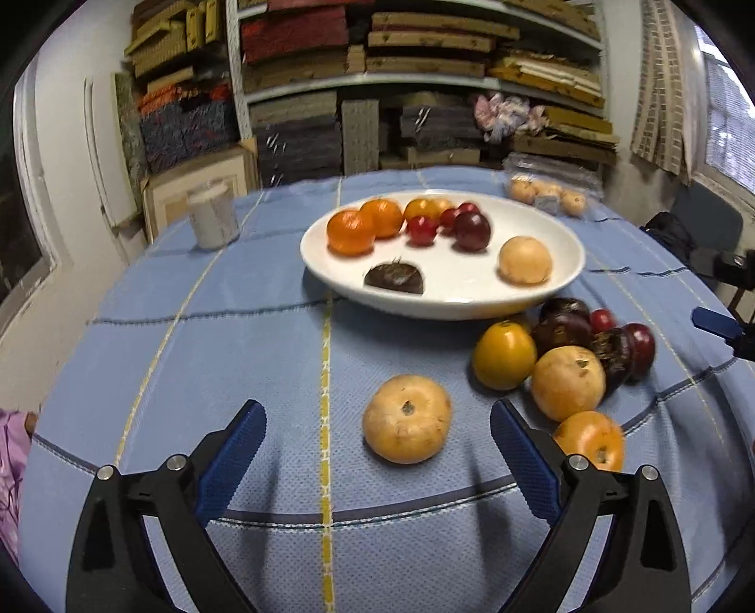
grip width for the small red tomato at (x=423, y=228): 1.1 inches
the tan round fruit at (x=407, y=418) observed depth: 5.0 inches
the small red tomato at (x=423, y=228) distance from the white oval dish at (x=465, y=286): 3.2 inches
